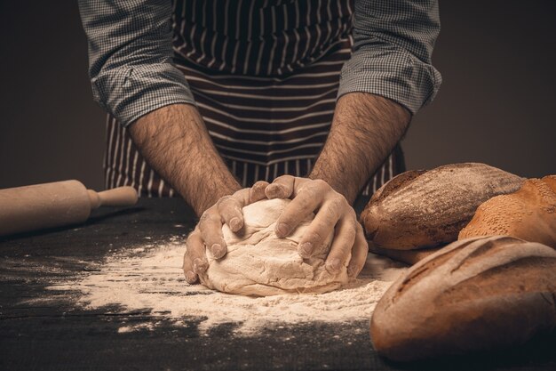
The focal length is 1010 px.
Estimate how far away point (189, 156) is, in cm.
175.4
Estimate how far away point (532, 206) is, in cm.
136.1
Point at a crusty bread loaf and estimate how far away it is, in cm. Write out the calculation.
Position in the image: (432, 204)
Endpoints: (366, 229), (515, 175)
Apparent size = sqrt((515 - 366)**2 + (229 - 175)**2) = 158 px
Real size ~ 23.1 cm
Distance from the camera = focal length * real size / apparent size = 1010 * 23.1 / 158 = 147.7 cm
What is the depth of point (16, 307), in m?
1.34
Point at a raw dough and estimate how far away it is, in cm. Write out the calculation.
Position in the image: (269, 259)
Endpoints: (207, 250), (345, 268)
Apparent size = sqrt((345 - 207)**2 + (268 - 250)**2) = 139 px
Real size ~ 19.5 cm
Distance from the camera = focal length * real size / apparent size = 1010 * 19.5 / 139 = 141.7 cm
